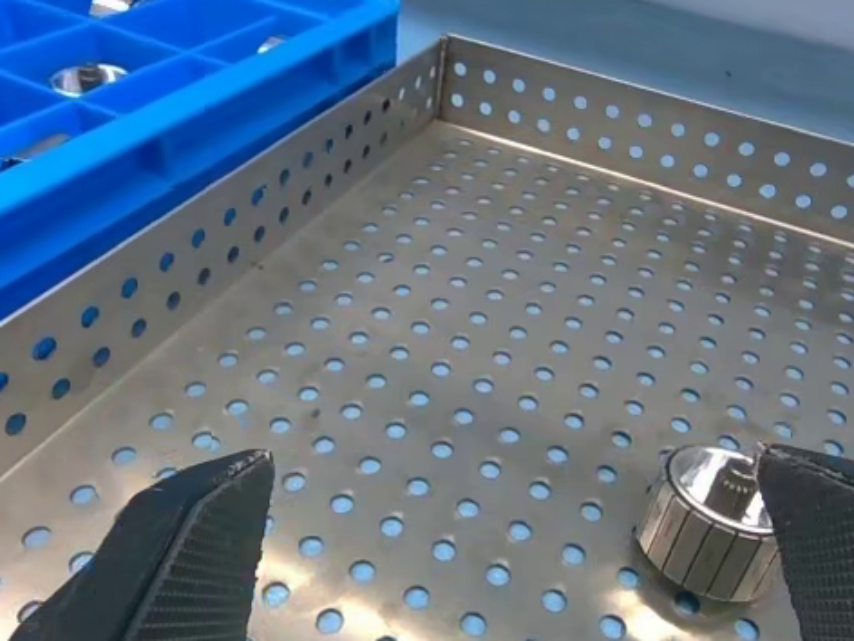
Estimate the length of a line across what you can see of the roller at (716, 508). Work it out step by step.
Actual size ~ 3.8 cm
Edges: (689, 591), (735, 452)
Apparent size = sqrt((735 - 689)**2 + (591 - 452)**2) = 146 px
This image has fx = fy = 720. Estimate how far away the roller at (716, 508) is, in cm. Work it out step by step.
Depth = focal length * actual size / apparent size = 720 * 3.8 / 146 = 18.7 cm
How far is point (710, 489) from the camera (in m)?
0.180
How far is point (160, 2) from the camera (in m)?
0.336
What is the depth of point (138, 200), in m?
0.229
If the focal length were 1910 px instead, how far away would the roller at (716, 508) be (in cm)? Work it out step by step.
Depth = focal length * actual size / apparent size = 1910 * 3.8 / 146 = 49.7 cm
